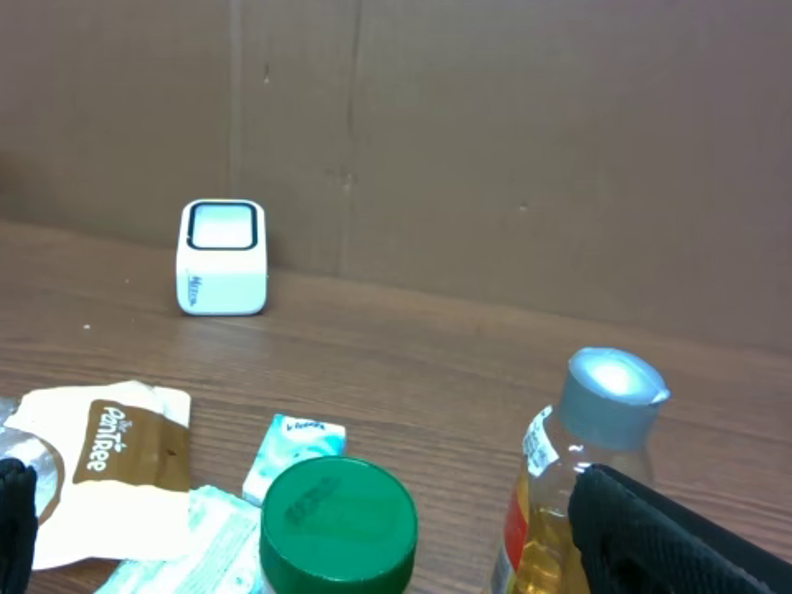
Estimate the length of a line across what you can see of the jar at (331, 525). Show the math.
True size ~ 6.2 cm
Edge pixels: (261, 525), (416, 525)
Size in the image = 416 - 261 = 155 px
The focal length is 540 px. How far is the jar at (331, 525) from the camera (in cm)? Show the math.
Depth = focal length * true size / size in the image = 540 * 6.2 / 155 = 21.6 cm
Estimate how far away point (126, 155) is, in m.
0.689
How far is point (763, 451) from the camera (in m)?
0.394
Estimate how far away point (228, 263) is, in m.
0.526
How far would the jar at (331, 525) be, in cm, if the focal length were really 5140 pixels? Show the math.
Depth = focal length * true size / size in the image = 5140 * 6.2 / 155 = 205.6 cm
